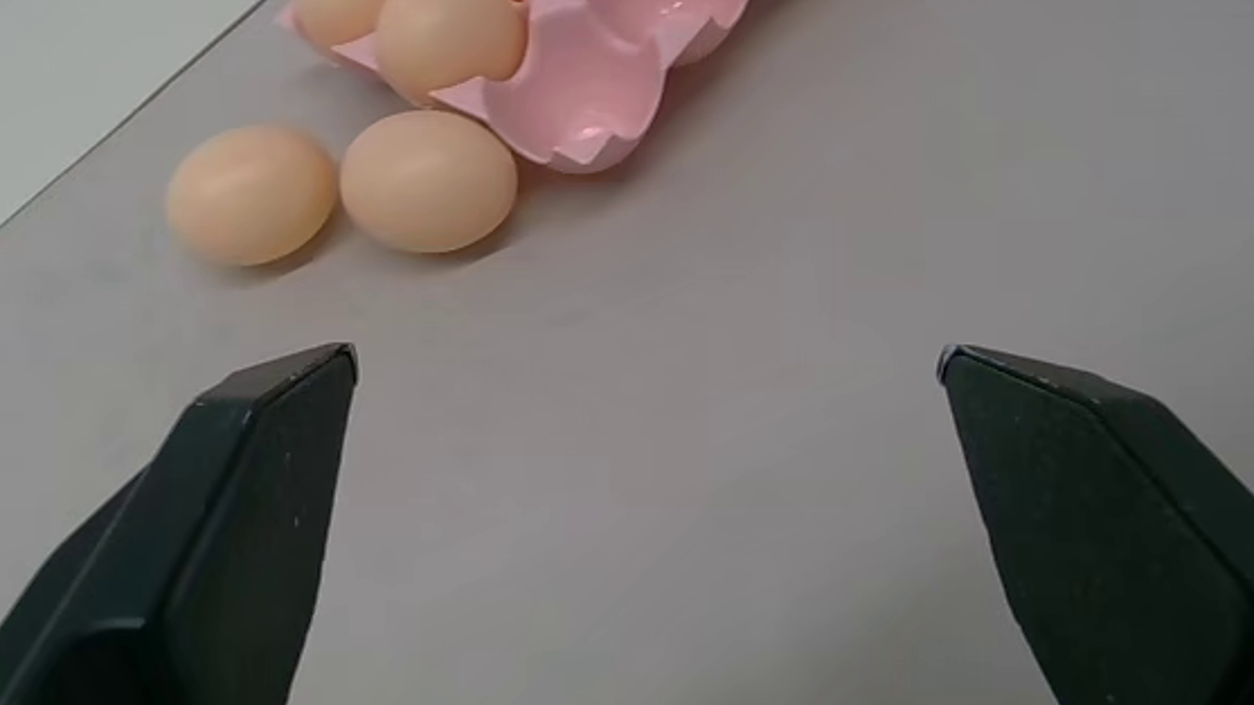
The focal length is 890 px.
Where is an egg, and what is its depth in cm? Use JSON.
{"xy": [253, 192], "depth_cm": 24.7}
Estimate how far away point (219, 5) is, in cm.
35.7
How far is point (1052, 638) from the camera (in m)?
0.083
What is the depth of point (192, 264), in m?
0.275
